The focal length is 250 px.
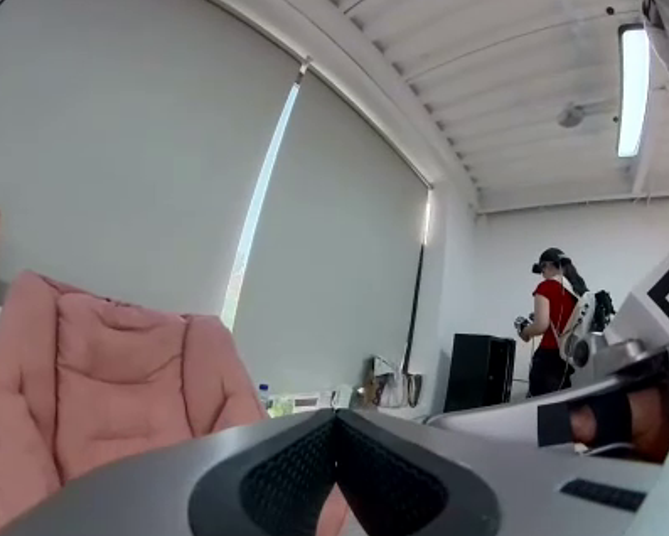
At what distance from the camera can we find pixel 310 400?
4.152 ft

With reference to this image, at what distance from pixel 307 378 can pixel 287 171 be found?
1.160 meters

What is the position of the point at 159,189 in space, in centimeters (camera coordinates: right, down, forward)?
(-71.0, -33.0, 90.5)

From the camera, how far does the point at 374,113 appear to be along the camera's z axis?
188.7 cm

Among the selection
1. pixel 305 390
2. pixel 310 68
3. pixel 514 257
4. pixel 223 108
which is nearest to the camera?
pixel 223 108

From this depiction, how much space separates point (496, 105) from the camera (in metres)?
1.785

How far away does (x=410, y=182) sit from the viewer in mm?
2335

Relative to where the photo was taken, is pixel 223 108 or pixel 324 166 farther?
pixel 324 166

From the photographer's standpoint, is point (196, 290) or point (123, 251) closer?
point (123, 251)

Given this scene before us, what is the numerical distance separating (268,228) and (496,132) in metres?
2.315

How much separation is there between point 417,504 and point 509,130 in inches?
112.70

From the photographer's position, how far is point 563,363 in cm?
105.8

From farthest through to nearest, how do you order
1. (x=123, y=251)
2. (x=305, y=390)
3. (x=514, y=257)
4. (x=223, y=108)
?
(x=514, y=257)
(x=305, y=390)
(x=223, y=108)
(x=123, y=251)

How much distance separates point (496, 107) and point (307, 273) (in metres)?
2.133

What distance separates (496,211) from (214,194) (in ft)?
10.611

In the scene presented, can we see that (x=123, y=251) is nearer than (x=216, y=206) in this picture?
Yes

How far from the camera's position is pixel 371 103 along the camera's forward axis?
71.14 inches

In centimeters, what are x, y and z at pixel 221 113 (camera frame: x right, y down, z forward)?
(-55.1, -76.9, 110.6)

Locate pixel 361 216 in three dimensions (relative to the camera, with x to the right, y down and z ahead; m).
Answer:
(0.189, -0.363, 1.774)

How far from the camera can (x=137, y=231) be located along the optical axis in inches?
33.07

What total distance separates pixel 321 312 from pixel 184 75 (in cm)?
144.1

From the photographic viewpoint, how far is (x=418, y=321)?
223.7 centimetres

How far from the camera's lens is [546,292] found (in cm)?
123.8
